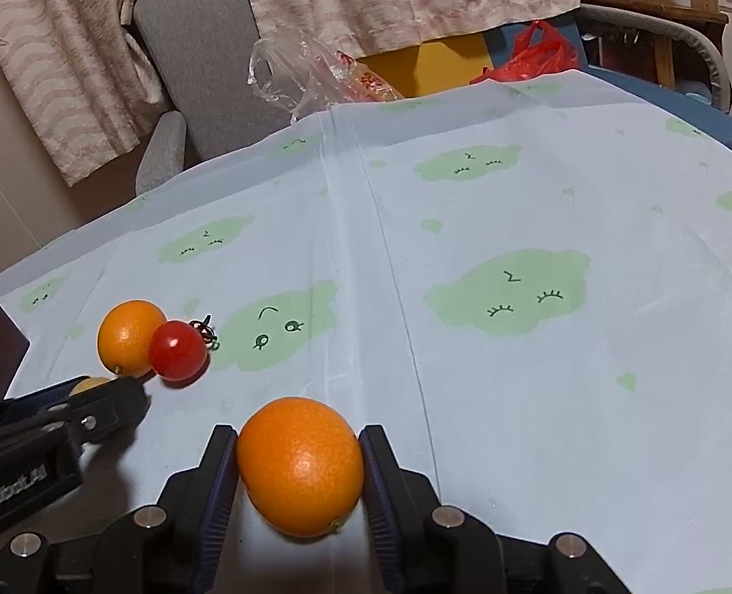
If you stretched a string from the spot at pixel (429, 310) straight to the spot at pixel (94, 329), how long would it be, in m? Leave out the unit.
0.202
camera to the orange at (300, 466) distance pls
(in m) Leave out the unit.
0.098
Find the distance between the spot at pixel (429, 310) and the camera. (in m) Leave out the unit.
0.169
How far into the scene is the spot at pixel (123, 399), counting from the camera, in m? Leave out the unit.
0.146
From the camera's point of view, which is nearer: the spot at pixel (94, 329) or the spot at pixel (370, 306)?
spot at pixel (370, 306)
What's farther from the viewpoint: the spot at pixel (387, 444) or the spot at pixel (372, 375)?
spot at pixel (372, 375)
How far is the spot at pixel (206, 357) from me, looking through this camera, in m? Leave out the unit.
0.172
